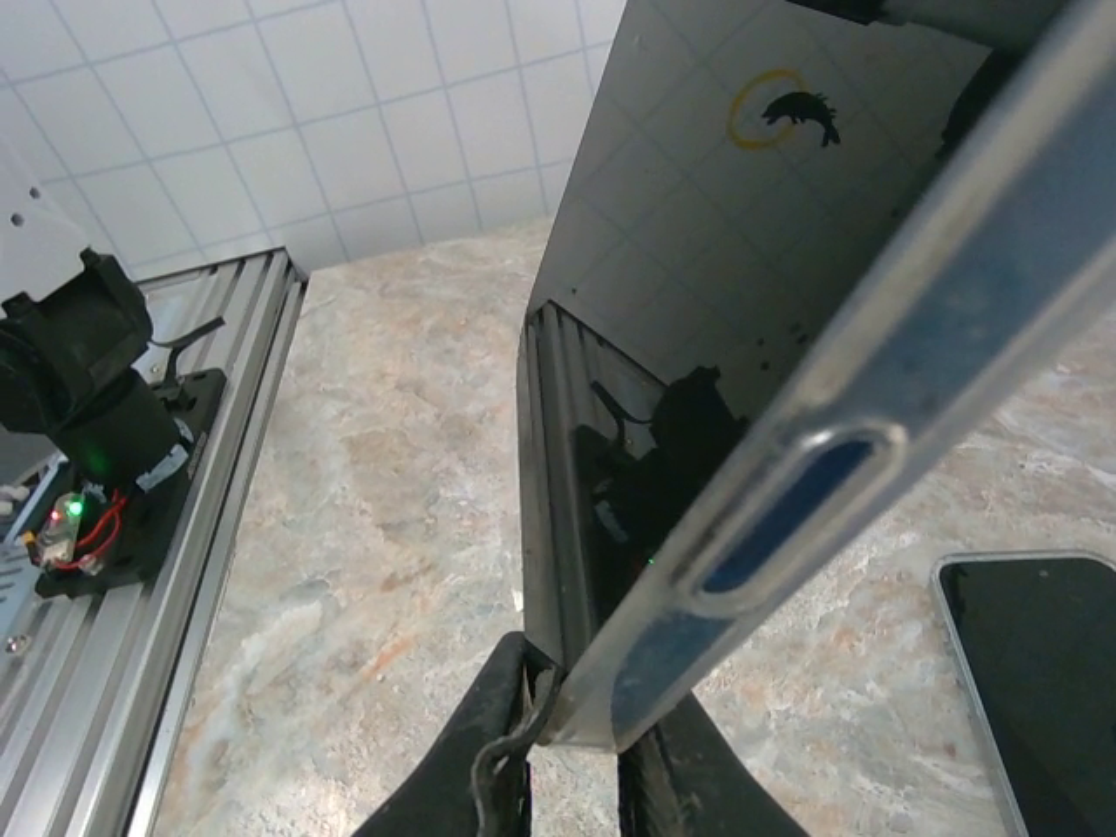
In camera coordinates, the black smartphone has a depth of 27 centimeters.
